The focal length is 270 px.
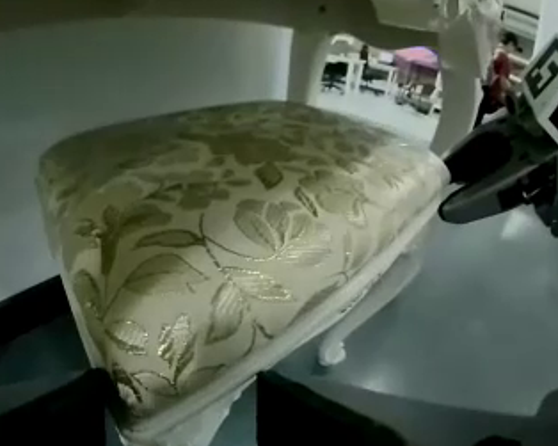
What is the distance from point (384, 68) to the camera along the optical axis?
16.968 feet

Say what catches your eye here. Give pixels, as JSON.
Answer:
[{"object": "gold floral cushion", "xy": [231, 235]}]

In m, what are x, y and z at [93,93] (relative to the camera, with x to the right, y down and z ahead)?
(-0.273, -0.216, 0.331)

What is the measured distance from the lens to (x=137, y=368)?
0.065 m

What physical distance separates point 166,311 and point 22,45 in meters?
0.420

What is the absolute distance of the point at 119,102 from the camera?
37.6 cm

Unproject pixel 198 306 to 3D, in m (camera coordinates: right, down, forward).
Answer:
(-0.025, 0.027, 0.082)

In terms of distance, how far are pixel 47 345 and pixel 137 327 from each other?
526 millimetres

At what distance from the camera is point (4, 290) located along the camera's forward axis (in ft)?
1.000

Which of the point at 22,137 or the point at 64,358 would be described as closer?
the point at 22,137

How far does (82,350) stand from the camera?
0.376m

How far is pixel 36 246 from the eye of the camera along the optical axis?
339 millimetres

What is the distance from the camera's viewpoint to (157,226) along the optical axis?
0.308 feet

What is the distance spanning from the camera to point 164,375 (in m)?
0.068

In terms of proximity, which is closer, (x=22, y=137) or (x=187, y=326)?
(x=187, y=326)

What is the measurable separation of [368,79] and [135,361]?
19.745 feet

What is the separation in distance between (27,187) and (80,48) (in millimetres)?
237

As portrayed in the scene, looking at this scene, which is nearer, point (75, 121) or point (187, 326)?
point (187, 326)
